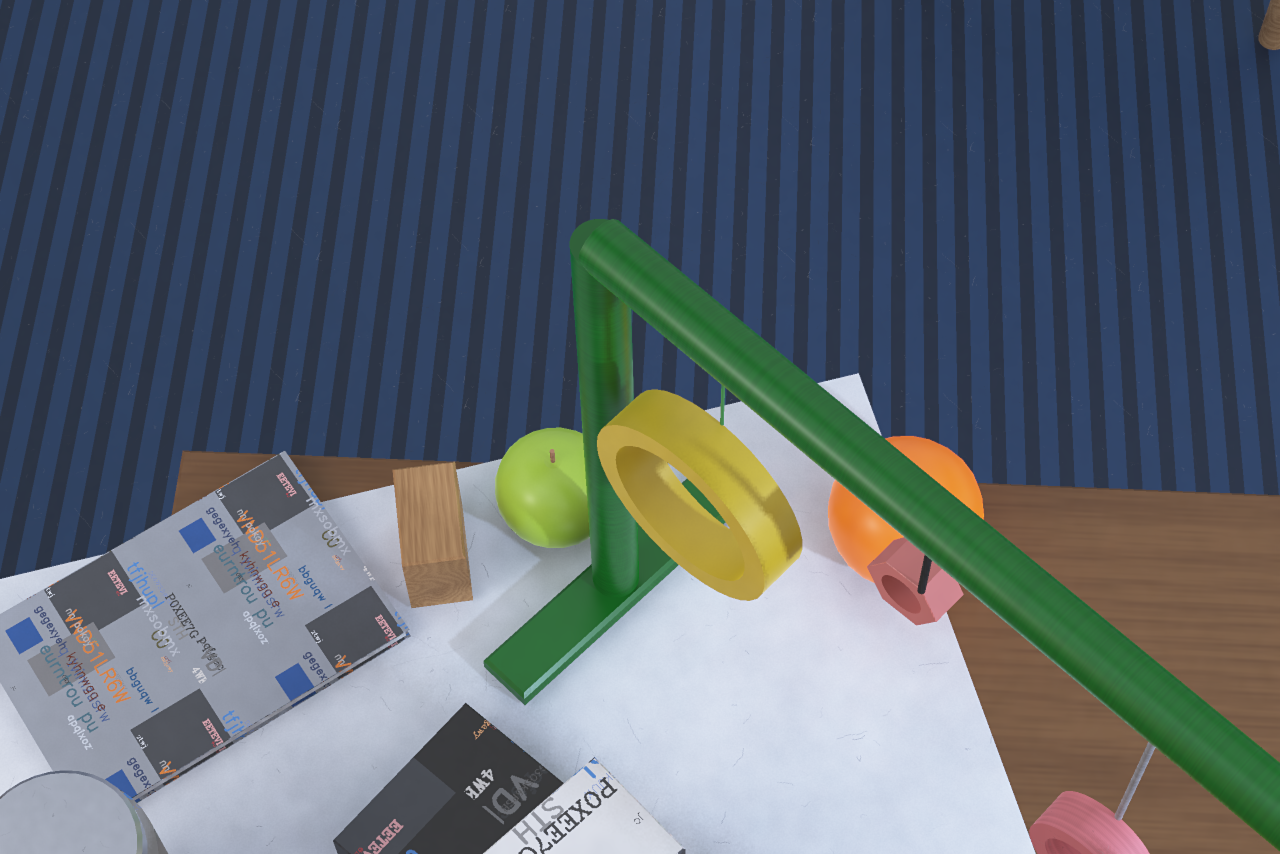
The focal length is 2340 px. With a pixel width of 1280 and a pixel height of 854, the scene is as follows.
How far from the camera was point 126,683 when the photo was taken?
3.893 ft

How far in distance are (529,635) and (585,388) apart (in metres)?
0.209

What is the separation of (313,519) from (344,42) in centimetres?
123.8

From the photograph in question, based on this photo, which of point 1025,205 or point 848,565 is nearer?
point 848,565

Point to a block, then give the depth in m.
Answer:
(432, 535), 1.179 m

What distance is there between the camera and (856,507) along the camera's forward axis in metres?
1.171

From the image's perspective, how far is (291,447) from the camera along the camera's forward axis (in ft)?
7.049

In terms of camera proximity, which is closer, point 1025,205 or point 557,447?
point 557,447

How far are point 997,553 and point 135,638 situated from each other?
1.705 ft

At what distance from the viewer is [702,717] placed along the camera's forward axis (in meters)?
1.183

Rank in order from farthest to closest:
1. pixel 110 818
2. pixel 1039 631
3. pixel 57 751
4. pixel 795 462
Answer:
pixel 795 462
pixel 57 751
pixel 110 818
pixel 1039 631

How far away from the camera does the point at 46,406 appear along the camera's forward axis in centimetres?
217.4

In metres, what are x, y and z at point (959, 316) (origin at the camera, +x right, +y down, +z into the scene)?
(0.301, -0.104, 2.210)

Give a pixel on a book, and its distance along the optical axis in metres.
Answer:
(194, 633), 1.200 metres

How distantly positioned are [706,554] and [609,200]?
4.181 feet

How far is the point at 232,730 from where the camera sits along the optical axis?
1.173m

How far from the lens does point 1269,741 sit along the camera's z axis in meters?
1.173

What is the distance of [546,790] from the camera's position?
1.134m

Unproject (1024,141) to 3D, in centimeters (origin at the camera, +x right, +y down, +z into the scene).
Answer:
(37.9, -28.1, 231.0)
